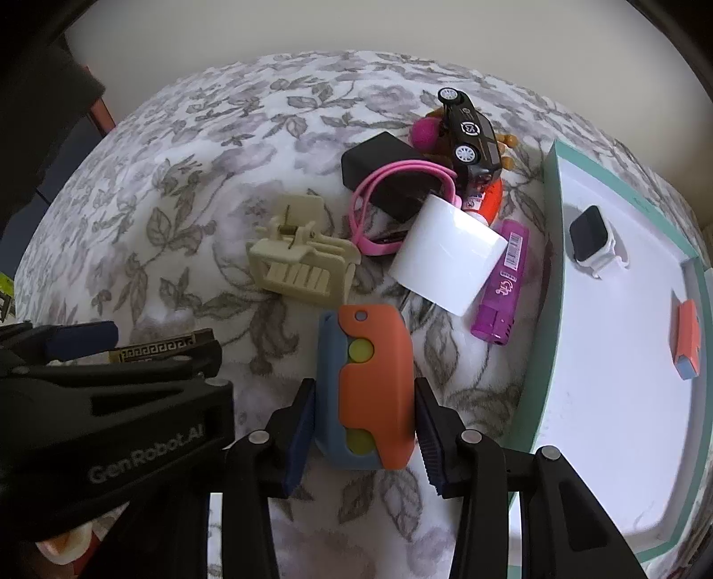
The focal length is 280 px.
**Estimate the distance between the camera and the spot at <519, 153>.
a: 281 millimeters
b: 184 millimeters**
b: 184 millimeters

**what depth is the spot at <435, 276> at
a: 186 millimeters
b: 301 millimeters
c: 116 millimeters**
c: 116 millimeters

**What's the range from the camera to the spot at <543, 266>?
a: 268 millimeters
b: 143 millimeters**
b: 143 millimeters

